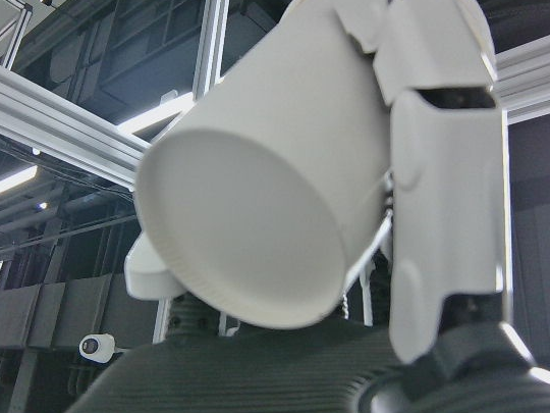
Prompt: Camera-to-surface at (407, 336) range? Reply in plain English.
Response: The z-distance from the camera to the surface at (407, 336) is 0.095 m.

Prompt: Of the surface at (288, 192) and the surface at (58, 131), which lies nearer to the camera? Reply in plain English.
Response: When the surface at (288, 192) and the surface at (58, 131) are compared by distance to the camera, the closer is the surface at (288, 192).

Prompt: Can you tell how far the surface at (101, 397) is from the camera? Reply in plain English.
Response: The surface at (101, 397) is at a depth of 0.098 m.

Prompt: What's the z-distance of the surface at (407, 226) from the camera? Reply in plain English.
Response: Relative to the camera, the surface at (407, 226) sits at a depth of 0.096 m.

Prompt: Find the distance between the surface at (361, 234) and the camera. Reply in plain English.
Response: In this image, the depth of the surface at (361, 234) is roughly 0.101 m.

Prompt: What depth would a depth sensor at the camera report for the surface at (267, 407)? Reply in plain English.
Response: The scene depth at the surface at (267, 407) is 0.090 m.

Prompt: Could you work out the distance between the surface at (288, 192) and the surface at (58, 131)? Reply in plain English.
Response: The Euclidean distance from the surface at (288, 192) to the surface at (58, 131) measures 0.501 m.

Prompt: Length of the straight line joining the surface at (407, 226) and the surface at (267, 407)? Reply in plain English.
Response: In the real scene, the surface at (407, 226) and the surface at (267, 407) are separated by 0.045 m, point to point.

